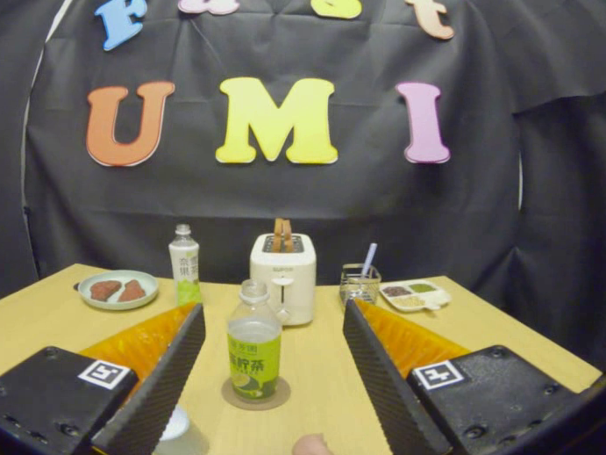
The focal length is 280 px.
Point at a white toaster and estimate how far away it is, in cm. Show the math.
Location: (284, 268)
Endpoints: (253, 279), (315, 279)
Size in pixels = 315 - 253 = 62 px
Real size: about 10.6 cm
Distance from the camera = focal length * real size / size in pixels = 280 * 10.6 / 62 = 47.9 cm
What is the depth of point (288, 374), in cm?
32.5
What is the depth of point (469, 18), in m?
0.74
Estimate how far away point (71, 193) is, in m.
0.72
